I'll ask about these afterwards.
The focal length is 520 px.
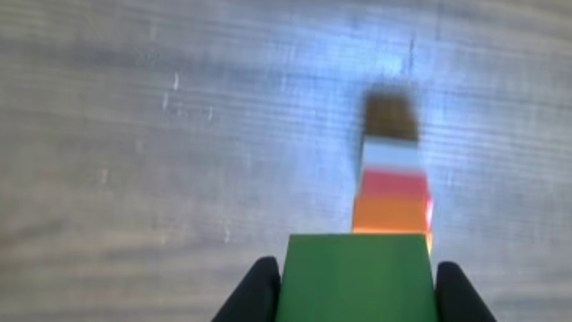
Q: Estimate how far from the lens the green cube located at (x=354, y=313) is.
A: 8 centimeters.
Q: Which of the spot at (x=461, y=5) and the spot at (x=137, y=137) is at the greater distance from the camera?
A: The spot at (x=137, y=137).
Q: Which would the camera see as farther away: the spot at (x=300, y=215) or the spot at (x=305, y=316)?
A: The spot at (x=300, y=215).
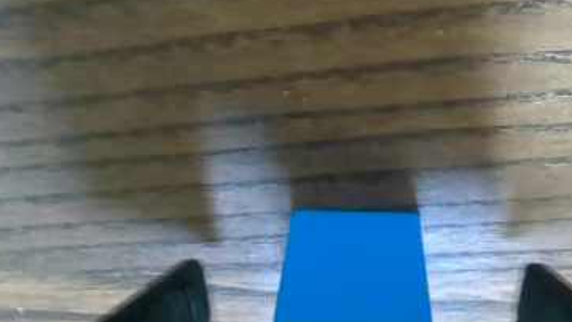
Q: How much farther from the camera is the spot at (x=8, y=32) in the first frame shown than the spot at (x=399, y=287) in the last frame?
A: 15 centimeters.
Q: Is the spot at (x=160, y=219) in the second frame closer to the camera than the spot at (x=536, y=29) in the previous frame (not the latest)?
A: Yes.
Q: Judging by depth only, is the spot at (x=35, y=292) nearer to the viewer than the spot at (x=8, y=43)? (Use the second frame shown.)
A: No.
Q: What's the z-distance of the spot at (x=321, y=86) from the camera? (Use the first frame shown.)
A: 22 centimeters.
